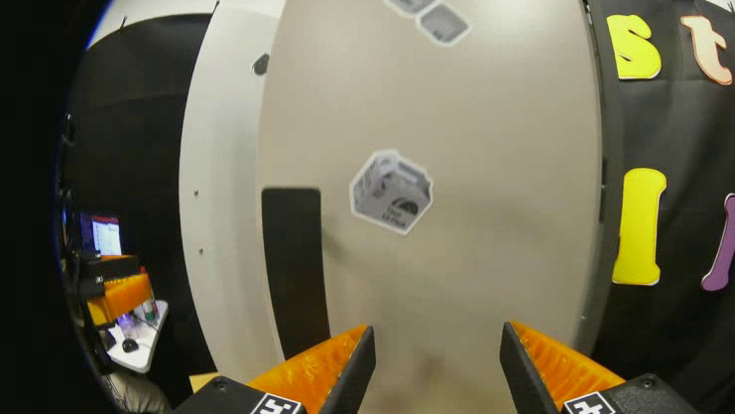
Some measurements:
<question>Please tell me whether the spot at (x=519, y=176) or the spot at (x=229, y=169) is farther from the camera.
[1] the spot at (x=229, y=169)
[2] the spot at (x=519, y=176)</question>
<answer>[1] the spot at (x=229, y=169)</answer>
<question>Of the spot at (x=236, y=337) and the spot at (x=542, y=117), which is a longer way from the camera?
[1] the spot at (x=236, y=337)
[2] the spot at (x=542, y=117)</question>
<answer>[1] the spot at (x=236, y=337)</answer>
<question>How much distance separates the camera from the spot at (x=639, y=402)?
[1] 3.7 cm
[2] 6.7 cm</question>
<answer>[1] 3.7 cm</answer>
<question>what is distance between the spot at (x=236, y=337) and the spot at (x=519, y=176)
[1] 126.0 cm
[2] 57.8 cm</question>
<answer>[2] 57.8 cm</answer>
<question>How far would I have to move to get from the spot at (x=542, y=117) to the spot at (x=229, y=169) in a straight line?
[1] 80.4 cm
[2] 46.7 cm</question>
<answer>[2] 46.7 cm</answer>
